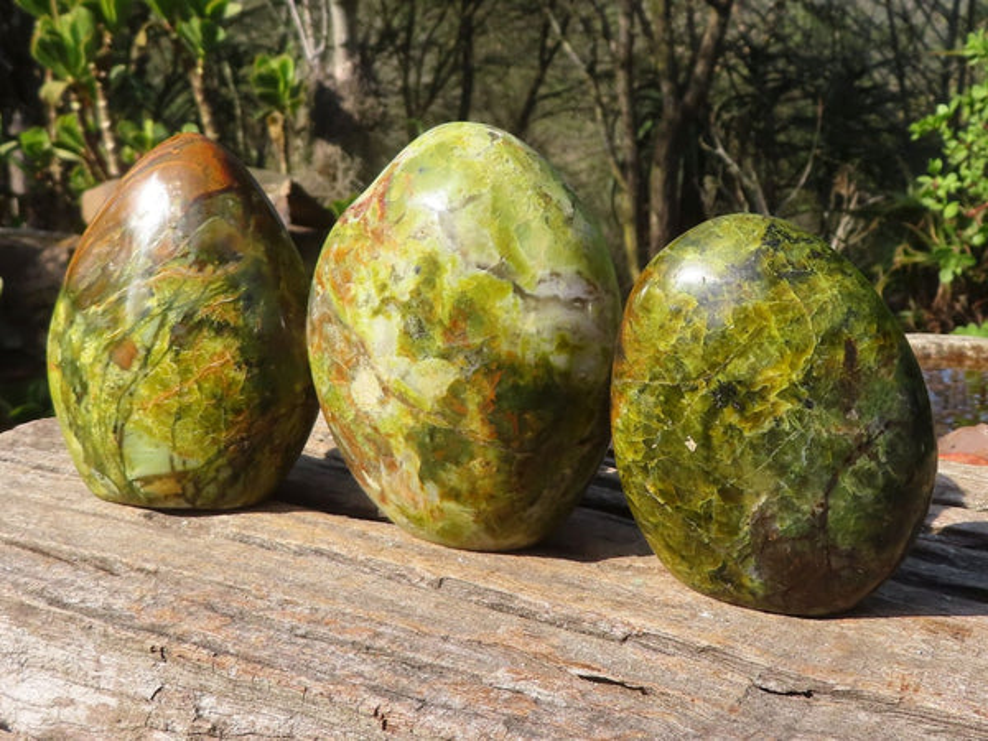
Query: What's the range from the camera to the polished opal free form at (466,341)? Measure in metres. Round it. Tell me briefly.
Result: Around 0.45 m.
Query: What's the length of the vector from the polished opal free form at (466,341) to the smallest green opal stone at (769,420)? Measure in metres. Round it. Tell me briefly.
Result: Best guess: 0.09 m.
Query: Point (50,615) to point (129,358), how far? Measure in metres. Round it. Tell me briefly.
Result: Estimated: 0.09 m.
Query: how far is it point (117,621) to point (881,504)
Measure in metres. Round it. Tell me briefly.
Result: Estimated: 0.21 m.
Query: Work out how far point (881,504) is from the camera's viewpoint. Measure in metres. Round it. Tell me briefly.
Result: 0.41 m or so.
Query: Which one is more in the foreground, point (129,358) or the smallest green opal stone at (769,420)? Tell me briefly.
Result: The smallest green opal stone at (769,420).
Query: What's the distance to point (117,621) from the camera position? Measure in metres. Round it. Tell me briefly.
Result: Looks like 0.44 m.
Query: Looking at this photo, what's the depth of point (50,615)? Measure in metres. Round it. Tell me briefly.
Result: It's roughly 0.45 m from the lens.
